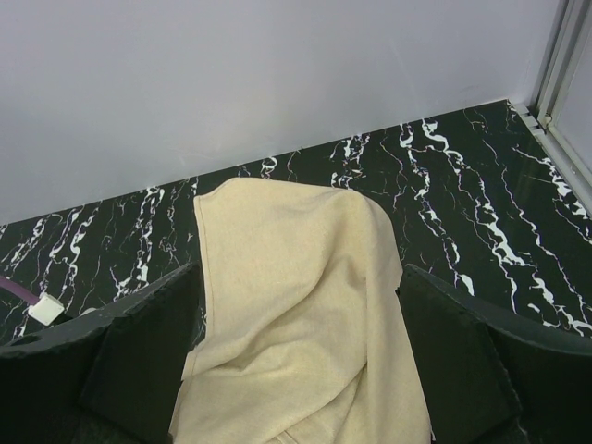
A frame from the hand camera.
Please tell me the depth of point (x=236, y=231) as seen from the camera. ~52.5cm
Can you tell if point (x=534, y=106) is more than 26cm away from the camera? yes
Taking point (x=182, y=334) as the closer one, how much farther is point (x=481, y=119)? ~39.7cm
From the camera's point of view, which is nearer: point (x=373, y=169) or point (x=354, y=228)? point (x=354, y=228)
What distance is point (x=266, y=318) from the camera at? ~39.6cm
